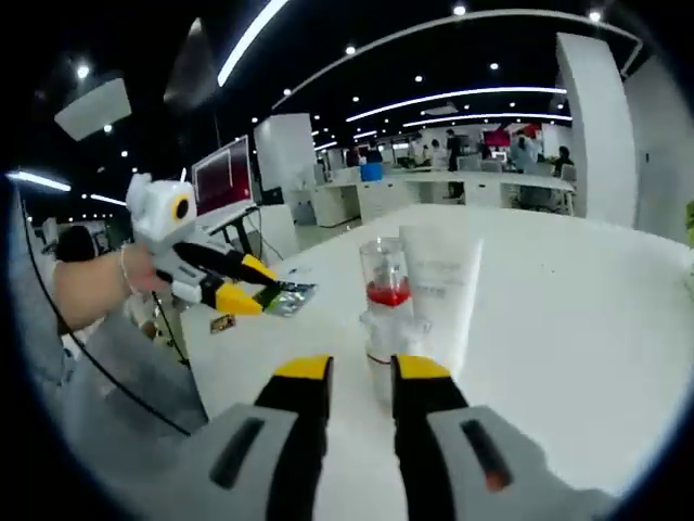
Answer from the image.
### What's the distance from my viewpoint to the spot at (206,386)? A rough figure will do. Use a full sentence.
The spot at (206,386) has a depth from the camera of 25cm.

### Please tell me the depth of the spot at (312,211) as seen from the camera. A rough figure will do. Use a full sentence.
Measured from the camera, the spot at (312,211) is 455cm away.

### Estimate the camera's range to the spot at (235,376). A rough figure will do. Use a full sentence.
The spot at (235,376) sits 28cm from the camera.

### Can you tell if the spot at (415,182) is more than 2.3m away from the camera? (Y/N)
Y

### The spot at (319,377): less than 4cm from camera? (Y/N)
N

